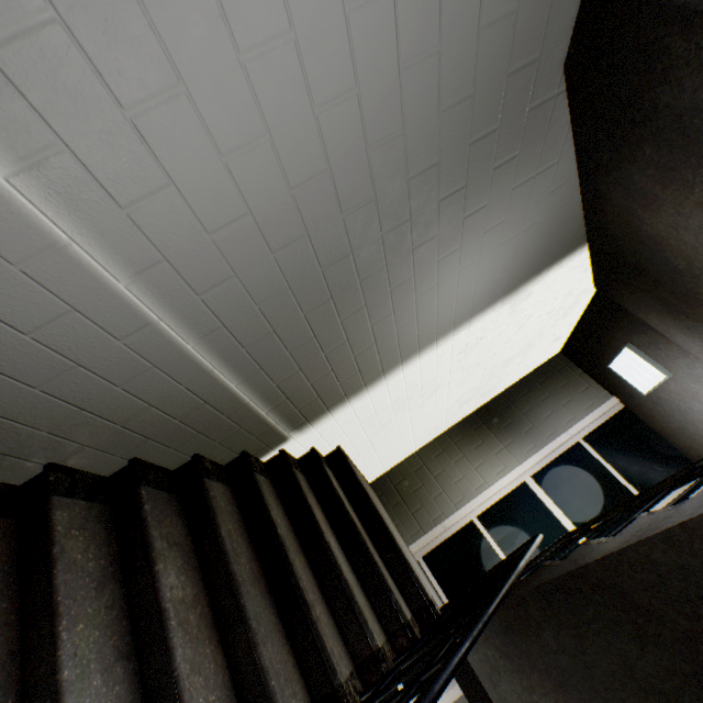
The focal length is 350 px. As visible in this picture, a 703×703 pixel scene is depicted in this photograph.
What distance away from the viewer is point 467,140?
1.53 meters

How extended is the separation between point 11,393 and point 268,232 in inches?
42.8

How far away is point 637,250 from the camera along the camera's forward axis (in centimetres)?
242

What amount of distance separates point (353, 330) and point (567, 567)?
5.10 feet

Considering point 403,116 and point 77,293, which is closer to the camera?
point 77,293

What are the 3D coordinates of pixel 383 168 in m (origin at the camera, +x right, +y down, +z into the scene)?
(0.13, -0.73, 1.41)

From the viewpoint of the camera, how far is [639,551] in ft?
4.23

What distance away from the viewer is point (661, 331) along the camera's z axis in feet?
11.2

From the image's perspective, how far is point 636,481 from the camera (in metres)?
4.33

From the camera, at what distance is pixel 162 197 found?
1070 mm

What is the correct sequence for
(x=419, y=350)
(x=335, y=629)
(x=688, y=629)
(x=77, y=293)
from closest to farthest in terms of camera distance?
(x=77, y=293) < (x=688, y=629) < (x=335, y=629) < (x=419, y=350)

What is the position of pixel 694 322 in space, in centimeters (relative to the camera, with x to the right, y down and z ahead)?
(264, -22, 270)

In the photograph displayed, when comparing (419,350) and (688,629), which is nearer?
(688,629)

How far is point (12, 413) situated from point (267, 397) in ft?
3.60

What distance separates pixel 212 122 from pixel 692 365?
4604 millimetres

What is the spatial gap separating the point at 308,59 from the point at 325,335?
122cm

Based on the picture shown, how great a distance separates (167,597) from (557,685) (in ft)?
6.22

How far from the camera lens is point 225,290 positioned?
1.42m

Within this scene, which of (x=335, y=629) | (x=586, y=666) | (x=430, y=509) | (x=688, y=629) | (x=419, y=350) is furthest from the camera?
(x=430, y=509)

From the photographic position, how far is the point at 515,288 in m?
2.86

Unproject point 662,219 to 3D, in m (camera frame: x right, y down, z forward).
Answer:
(1.69, -0.72, 1.90)

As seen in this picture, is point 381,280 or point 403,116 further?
point 381,280

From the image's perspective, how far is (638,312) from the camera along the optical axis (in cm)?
347
